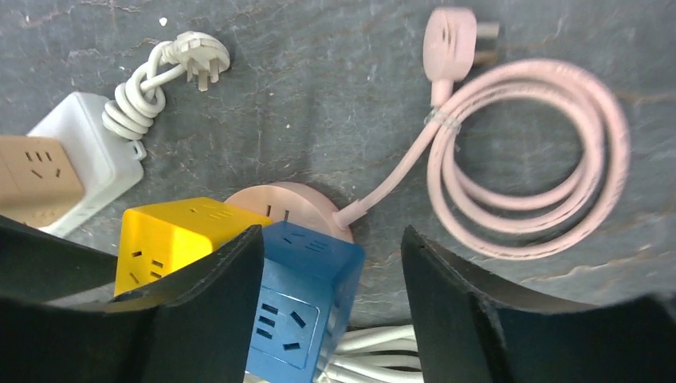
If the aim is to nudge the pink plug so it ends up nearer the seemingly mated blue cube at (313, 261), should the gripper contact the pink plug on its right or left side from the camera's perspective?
right

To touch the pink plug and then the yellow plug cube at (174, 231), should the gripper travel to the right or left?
left

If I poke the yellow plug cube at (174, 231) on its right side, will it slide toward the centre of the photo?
no

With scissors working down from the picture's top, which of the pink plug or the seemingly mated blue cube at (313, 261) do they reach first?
the pink plug

